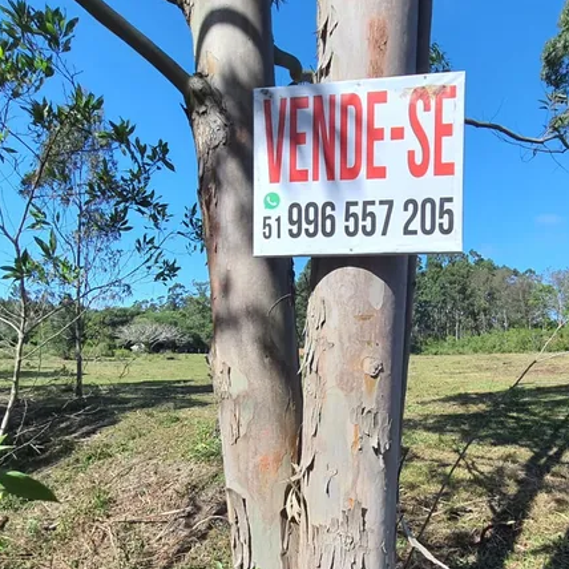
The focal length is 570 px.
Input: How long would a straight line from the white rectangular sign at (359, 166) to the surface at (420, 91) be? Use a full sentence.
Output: The distance separating the white rectangular sign at (359, 166) and the surface at (420, 91) is roughly 0.9 ft.
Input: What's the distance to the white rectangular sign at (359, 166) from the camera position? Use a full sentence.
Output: The depth of the white rectangular sign at (359, 166) is 5.4 ft.
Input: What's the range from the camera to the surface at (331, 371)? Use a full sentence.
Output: The distance between the lens and the surface at (331, 371) is 5.6 ft.
